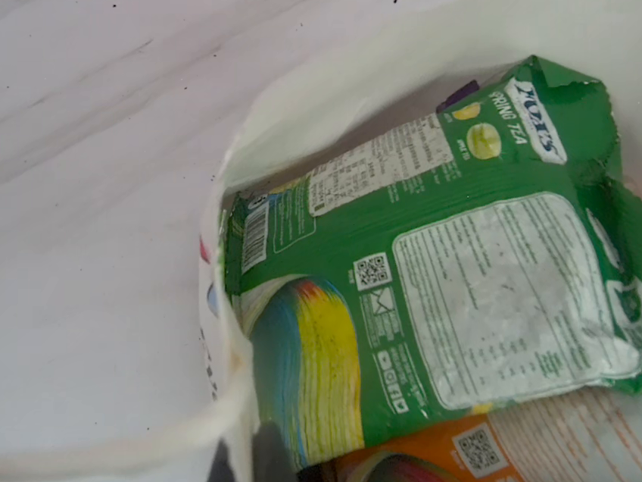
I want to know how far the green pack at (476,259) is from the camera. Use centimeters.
Roughly 17.7 centimeters

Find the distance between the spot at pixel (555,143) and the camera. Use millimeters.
Roughly 203 millimeters

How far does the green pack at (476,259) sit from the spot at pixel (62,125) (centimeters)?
Roughly 30.8 centimeters

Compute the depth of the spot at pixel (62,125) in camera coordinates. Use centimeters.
Roughly 34.9 centimeters

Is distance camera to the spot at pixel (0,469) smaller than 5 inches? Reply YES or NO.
NO

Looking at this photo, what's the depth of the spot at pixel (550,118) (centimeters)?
Roughly 21.1 centimeters

